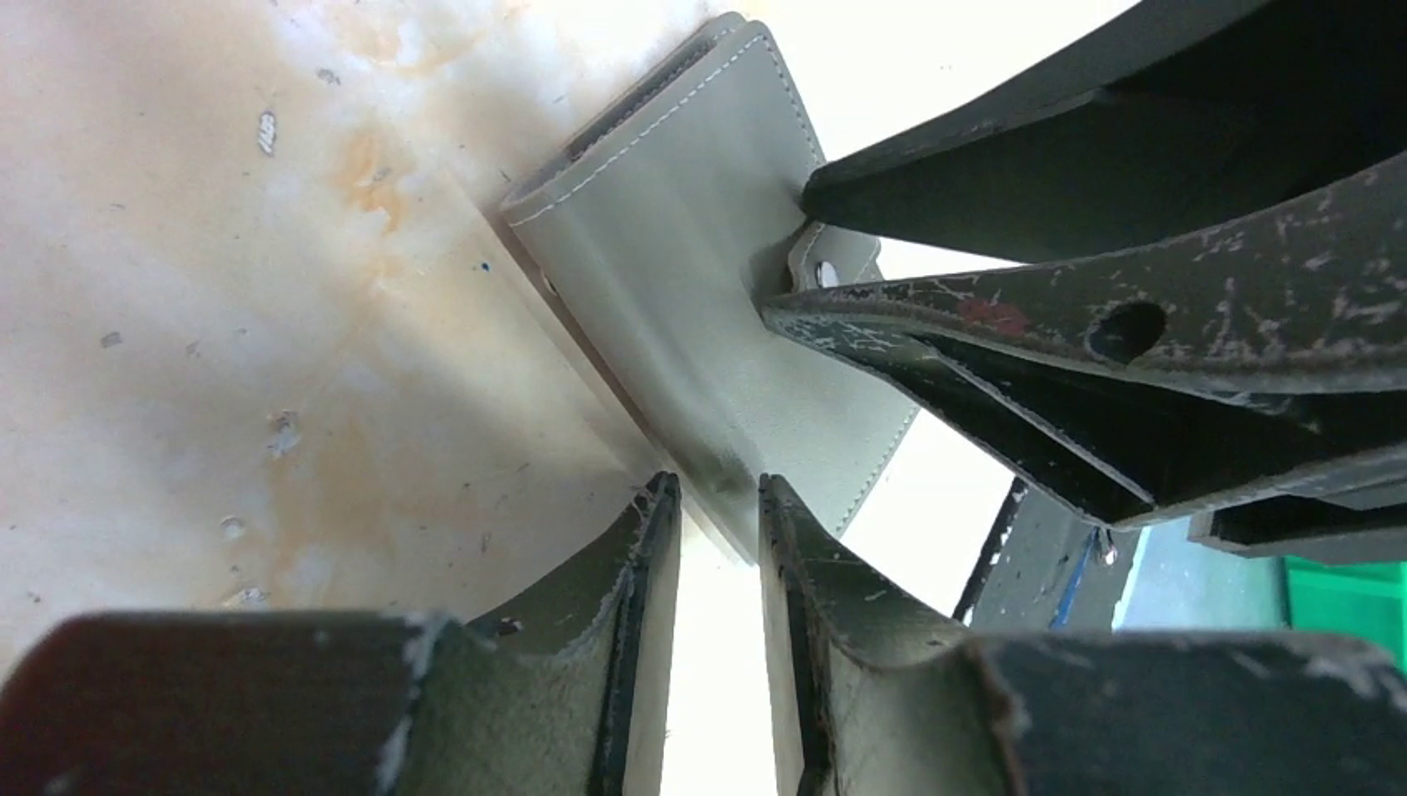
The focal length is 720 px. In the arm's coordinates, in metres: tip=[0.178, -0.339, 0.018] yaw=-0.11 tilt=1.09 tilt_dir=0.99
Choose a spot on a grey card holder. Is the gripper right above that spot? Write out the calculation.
Grey card holder: pixel (657, 223)
Where the gripper would land: (697, 489)
Offset right in the image ~ -0.018 m
Offset up in the image ~ 0.052 m
Image right, in the arm's axes = (cos(yaw), sin(yaw)) = (cos(-0.11), sin(-0.11)) = (0.994, -0.110)
Image up, in the arm's axes = (-sin(yaw), cos(yaw)) = (0.110, 0.994)
Move = offset right * image right + offset up * image up = -0.018 * (0.994, -0.110) + 0.052 * (0.110, 0.994) = (-0.012, 0.054) m
New position = tip + move = (0.178, -0.339) + (-0.012, 0.054) = (0.166, -0.285) m
Distance to move = sqrt((-0.012)**2 + 0.054**2) = 0.055 m
Lined up (within 0.02 m)? 0.055 >= 0.02, so no
